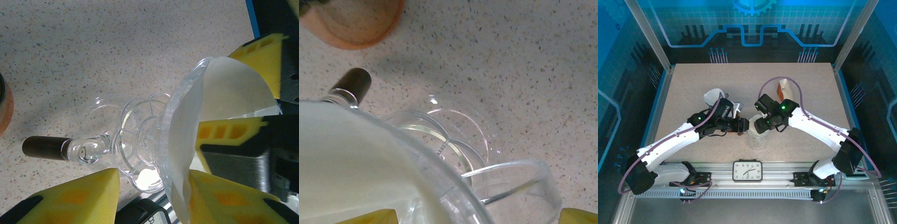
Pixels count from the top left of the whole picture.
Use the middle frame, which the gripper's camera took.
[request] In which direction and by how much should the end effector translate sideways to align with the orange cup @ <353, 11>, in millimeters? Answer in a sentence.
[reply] The TCP must translate sideways to align with the orange cup @ <353, 11>, by 122 mm left.
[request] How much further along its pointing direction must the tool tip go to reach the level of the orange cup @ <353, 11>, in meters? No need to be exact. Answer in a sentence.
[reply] Moving straight along its axis, the tool tip reaches the level of the orange cup @ <353, 11> after 0.19 m.
